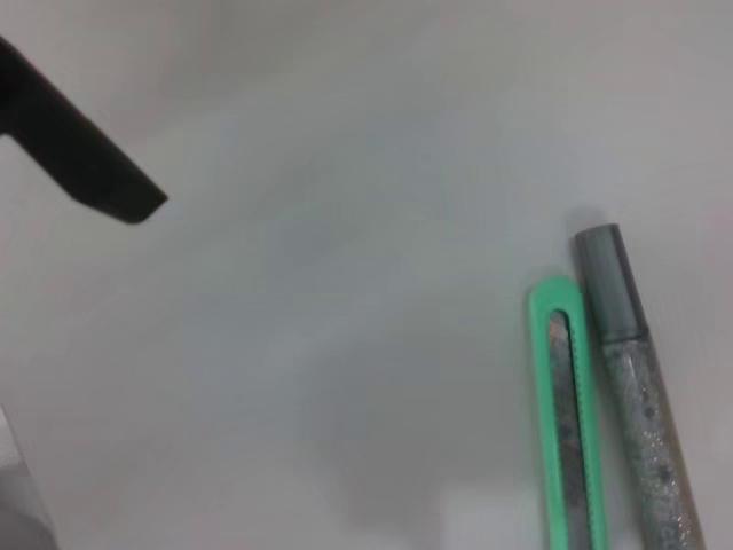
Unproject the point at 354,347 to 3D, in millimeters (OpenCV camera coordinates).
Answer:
(-6, 21, 208)

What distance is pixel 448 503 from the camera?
201 millimetres

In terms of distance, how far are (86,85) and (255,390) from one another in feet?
0.365

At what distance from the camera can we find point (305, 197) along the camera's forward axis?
21.4 centimetres

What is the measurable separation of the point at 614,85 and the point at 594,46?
13 millimetres

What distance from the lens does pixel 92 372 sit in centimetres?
21.3

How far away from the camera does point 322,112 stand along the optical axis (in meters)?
0.216

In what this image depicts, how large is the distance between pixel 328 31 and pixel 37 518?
17.3 cm

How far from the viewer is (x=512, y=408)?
202mm

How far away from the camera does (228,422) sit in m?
0.208

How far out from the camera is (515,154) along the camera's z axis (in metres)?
0.210

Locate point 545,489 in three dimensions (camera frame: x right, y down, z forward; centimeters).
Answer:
(4.9, 6.1, 19.8)

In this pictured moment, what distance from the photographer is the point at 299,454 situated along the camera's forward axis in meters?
0.206

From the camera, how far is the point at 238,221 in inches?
8.45

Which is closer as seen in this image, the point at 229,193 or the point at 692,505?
the point at 692,505

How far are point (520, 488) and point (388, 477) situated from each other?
0.124 ft

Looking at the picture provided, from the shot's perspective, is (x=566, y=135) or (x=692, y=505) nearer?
(x=692, y=505)

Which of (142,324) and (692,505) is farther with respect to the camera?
(142,324)

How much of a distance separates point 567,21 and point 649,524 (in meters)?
0.148

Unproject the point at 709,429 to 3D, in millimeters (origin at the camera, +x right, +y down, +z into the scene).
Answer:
(94, 43, 198)
